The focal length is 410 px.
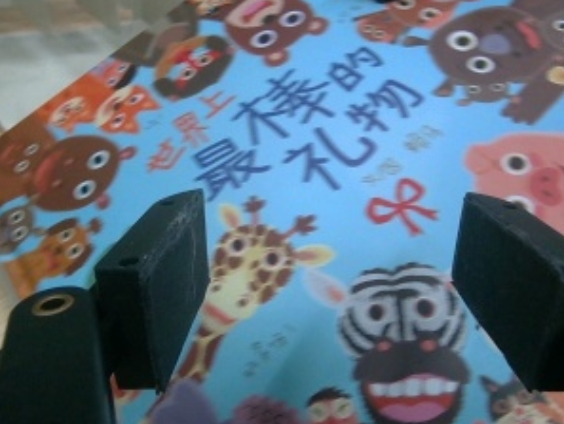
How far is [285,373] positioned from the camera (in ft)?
0.448

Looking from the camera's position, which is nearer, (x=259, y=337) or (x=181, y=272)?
(x=181, y=272)

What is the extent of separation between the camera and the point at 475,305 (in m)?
0.091

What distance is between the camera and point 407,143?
0.162 meters

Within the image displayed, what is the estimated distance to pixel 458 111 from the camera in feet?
0.537

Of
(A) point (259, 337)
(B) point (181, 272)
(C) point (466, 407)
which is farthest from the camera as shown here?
(A) point (259, 337)

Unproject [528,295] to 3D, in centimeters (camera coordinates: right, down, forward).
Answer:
(4.4, 1.5, 7.2)

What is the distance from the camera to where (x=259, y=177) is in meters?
0.171

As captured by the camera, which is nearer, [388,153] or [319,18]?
[388,153]

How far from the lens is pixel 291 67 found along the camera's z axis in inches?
7.64

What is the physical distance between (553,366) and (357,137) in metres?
0.114

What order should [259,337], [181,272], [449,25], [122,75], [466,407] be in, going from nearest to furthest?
[181,272] → [466,407] → [259,337] → [449,25] → [122,75]

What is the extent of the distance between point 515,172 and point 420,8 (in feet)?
0.312

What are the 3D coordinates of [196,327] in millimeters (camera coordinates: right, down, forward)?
(-30, 41, 149)

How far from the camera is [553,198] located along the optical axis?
0.472 feet

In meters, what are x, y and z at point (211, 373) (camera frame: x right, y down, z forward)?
(-0.024, 0.055, 0.141)

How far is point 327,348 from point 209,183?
0.083 metres

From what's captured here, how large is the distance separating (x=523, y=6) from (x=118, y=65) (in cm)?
20.1

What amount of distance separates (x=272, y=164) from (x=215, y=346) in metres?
0.075

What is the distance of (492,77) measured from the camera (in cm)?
16.7

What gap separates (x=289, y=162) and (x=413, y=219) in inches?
2.15

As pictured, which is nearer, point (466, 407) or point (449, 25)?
point (466, 407)

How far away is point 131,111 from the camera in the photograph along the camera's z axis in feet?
0.673
